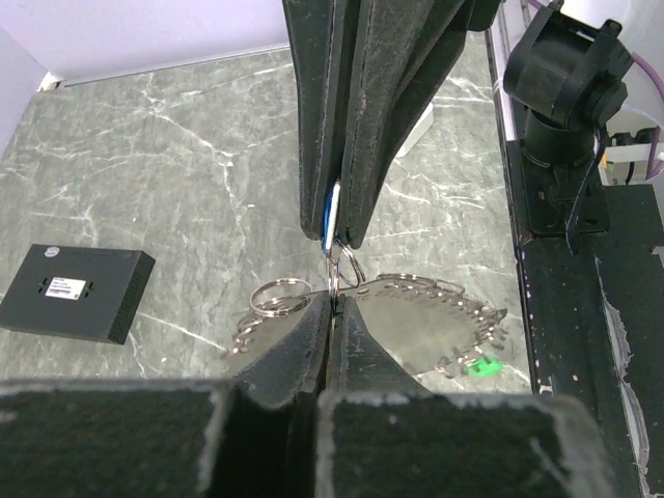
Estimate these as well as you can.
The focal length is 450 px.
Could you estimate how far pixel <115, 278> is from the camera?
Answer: 19 in, roughly.
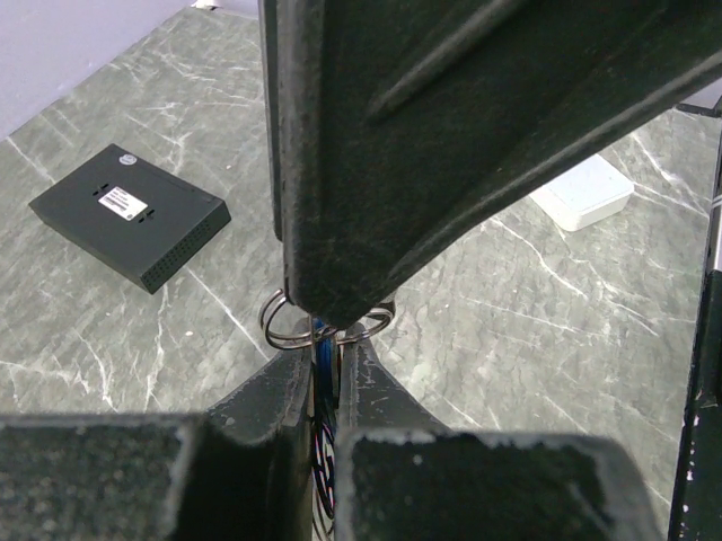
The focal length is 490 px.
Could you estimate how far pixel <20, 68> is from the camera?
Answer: 21 in, roughly.
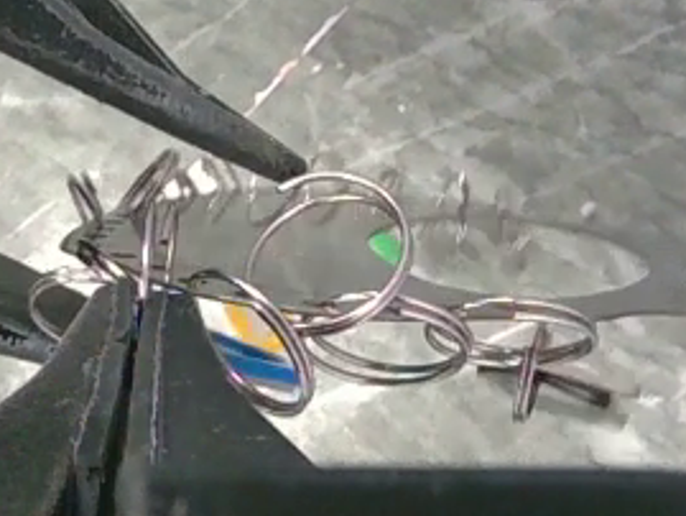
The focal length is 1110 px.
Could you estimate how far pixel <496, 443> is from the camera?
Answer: 16 in, roughly.
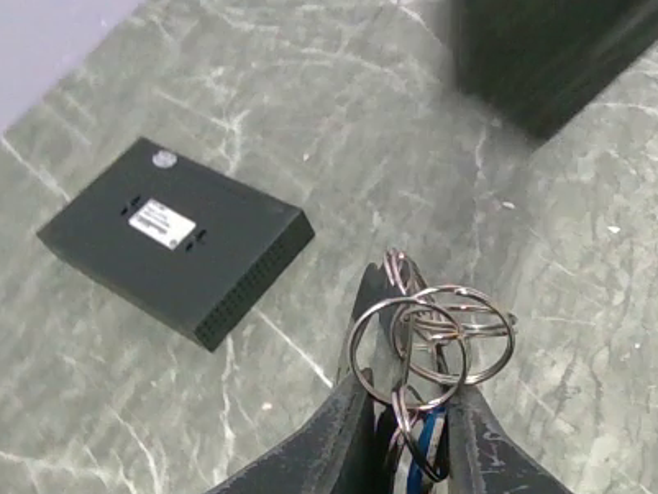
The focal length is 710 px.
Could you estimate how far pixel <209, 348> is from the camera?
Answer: 17 in, roughly.
